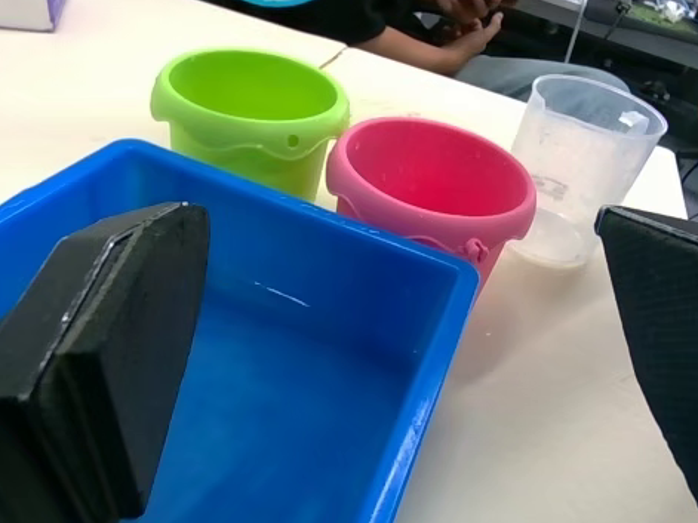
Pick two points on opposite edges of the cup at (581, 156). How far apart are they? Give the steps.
True span ≈ 14.6 cm
Edge pixels: (543, 267), (607, 85)
Span in pixels = √((607 - 543)² + (267 - 85)²) = 193 px
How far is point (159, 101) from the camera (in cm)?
33.2
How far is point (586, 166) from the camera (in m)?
0.401
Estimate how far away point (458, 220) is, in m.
0.289
